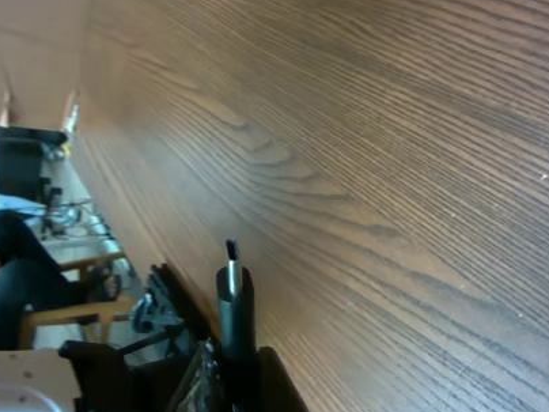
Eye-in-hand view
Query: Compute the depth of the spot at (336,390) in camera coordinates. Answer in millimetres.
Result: Estimated at 329 mm.
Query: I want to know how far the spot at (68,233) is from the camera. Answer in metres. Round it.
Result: Approximately 3.04 m.
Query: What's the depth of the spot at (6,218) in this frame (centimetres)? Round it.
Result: Its depth is about 172 cm.
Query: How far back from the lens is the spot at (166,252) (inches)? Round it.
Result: I'd say 20 in.
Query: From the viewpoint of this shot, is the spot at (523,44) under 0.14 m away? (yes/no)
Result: No
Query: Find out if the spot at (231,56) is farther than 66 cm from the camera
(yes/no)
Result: No
